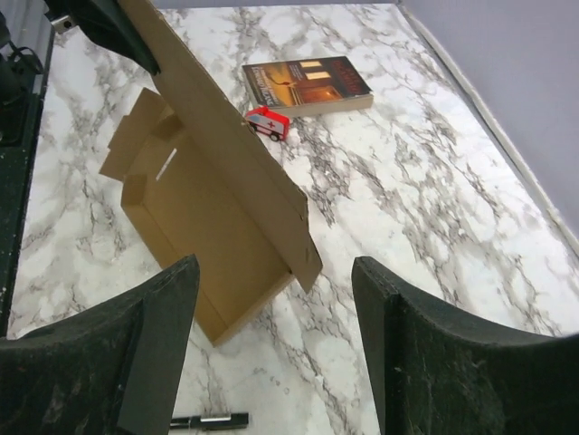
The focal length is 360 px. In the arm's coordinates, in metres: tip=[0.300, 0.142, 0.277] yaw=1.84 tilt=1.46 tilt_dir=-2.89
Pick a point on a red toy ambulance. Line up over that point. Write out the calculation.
Red toy ambulance: at (266, 121)
Where the gripper would land: (252, 374)
Offset right in the picture ~ 0.006 m
Offset up in the picture ~ 0.341 m
Picture right, in the arm's axes = (cos(yaw), sin(yaw)) = (cos(1.84), sin(1.84)) = (-0.266, 0.964)
Picture up, in the arm's axes = (-sin(yaw), cos(yaw)) = (-0.964, -0.266)
Move = offset right * picture right + offset up * picture up = 0.006 * (-0.266, 0.964) + 0.341 * (-0.964, -0.266) = (-0.330, -0.085) m
Goal = tip + move = (0.300, 0.142) + (-0.330, -0.085) = (-0.030, 0.057) m
Length of the move = sqrt((-0.330)**2 + (-0.085)**2) = 0.341 m
Lined up already (within 0.02 m)? 0.341 >= 0.02, so no
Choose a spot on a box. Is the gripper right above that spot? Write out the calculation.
Box: at (208, 194)
Where the gripper would land: (252, 374)
Offset right in the picture ~ -0.056 m
Offset up in the picture ~ 0.163 m
Picture right, in the arm's axes = (cos(yaw), sin(yaw)) = (cos(1.84), sin(1.84)) = (-0.266, 0.964)
Picture up, in the arm's axes = (-sin(yaw), cos(yaw)) = (-0.964, -0.266)
Move = offset right * picture right + offset up * picture up = -0.056 * (-0.266, 0.964) + 0.163 * (-0.964, -0.266) = (-0.142, -0.097) m
Goal = tip + move = (0.300, 0.142) + (-0.142, -0.097) = (0.158, 0.045) m
Length of the move = sqrt((-0.142)**2 + (-0.097)**2) = 0.172 m
Lined up (within 0.02 m)? 0.172 >= 0.02, so no
